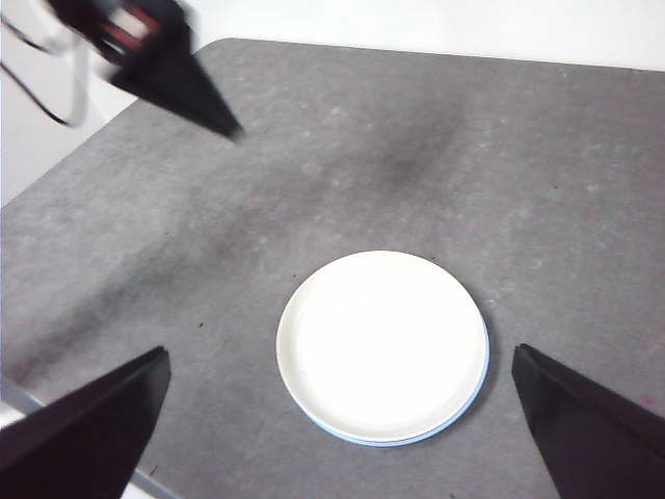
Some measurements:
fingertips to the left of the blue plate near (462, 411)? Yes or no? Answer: yes
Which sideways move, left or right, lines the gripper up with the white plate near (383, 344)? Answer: right
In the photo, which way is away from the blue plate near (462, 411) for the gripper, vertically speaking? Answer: up
